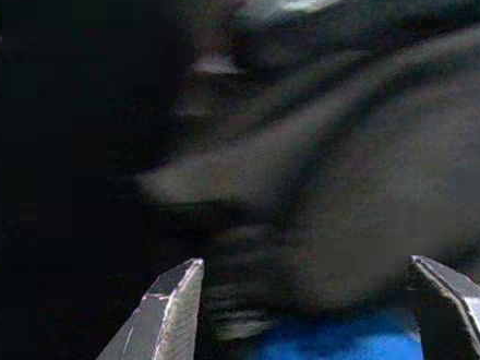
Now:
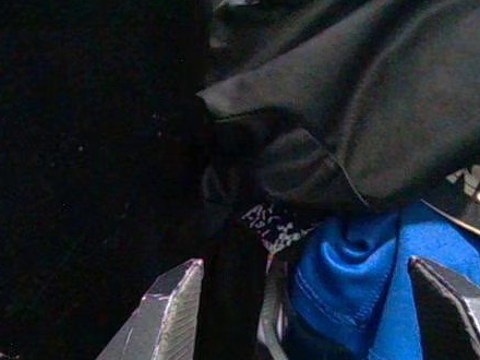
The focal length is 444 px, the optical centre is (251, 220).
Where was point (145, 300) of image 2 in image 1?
on the gripper
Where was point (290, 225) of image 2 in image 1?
moved
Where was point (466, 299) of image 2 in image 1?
on the gripper
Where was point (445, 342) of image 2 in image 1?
on the gripper
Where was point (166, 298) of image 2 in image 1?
on the gripper
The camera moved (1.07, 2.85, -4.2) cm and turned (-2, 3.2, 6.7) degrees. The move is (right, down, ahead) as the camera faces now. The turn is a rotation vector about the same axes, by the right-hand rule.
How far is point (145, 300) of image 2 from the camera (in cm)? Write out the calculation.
Same point in image 1: it moves with the camera, so can't triangulate
Estimated depth ≈ 8.9 cm
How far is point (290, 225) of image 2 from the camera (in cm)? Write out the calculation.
Same point in image 1: it moved, so can't triangulate
Estimated depth ≈ 23.8 cm
